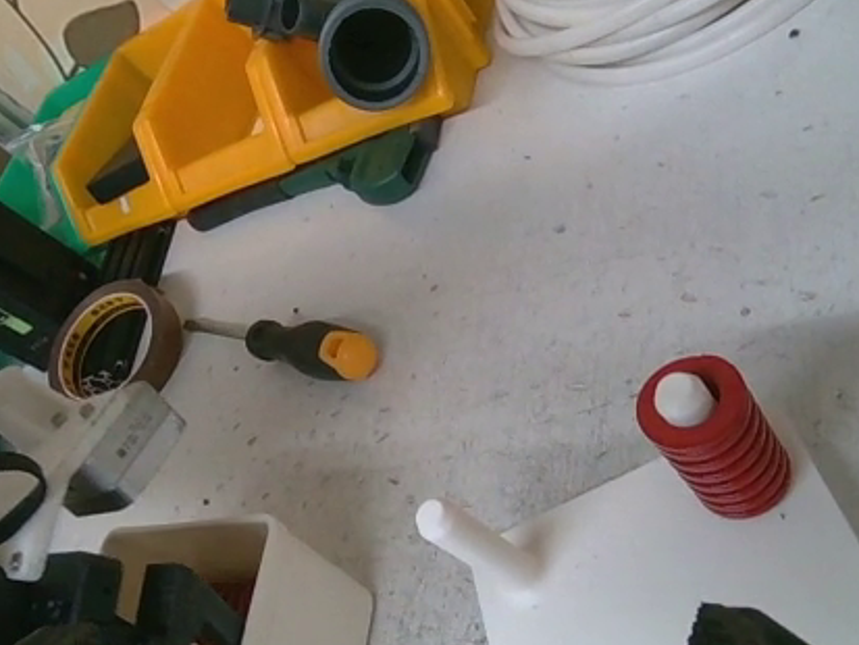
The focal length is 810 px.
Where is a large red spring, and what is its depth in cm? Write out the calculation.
Pixel: (726, 454)
Edges: (676, 472), (756, 404)
Span in the image = sqrt((756 - 676)^2 + (472 - 404)^2) = 105 px
Real span: about 2.9 cm
Distance = focal length * real span / span in the image = 810 * 2.9 / 105 = 22.4 cm
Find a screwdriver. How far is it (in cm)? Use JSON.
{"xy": [325, 350], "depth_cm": 39.6}
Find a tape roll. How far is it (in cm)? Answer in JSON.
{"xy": [90, 365], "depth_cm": 56.7}
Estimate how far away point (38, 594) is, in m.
0.242
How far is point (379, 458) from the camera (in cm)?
37.7
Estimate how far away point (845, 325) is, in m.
0.272
